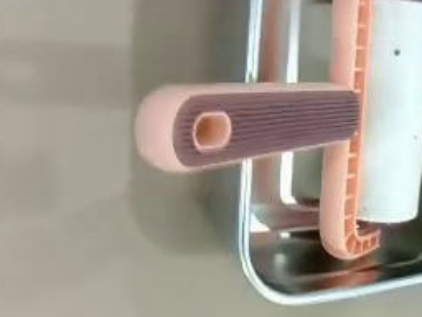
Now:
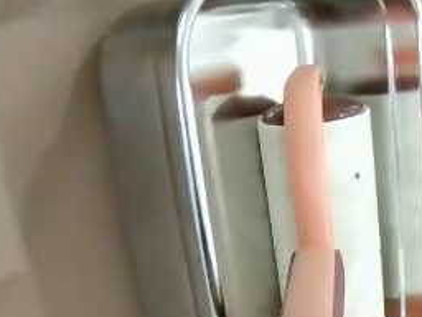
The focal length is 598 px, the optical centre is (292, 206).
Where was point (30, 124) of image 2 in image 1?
out of view
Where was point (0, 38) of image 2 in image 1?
out of view
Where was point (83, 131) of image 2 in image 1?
out of view
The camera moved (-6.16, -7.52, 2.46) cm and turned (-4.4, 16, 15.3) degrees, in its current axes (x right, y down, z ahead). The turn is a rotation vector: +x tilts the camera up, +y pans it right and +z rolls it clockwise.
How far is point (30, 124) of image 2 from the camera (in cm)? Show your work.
Same point in image 1: out of view, so can't triangulate
Estimated depth ≈ 17.0 cm
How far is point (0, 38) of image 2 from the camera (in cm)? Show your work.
Same point in image 1: out of view, so can't triangulate
Estimated depth ≈ 15.8 cm
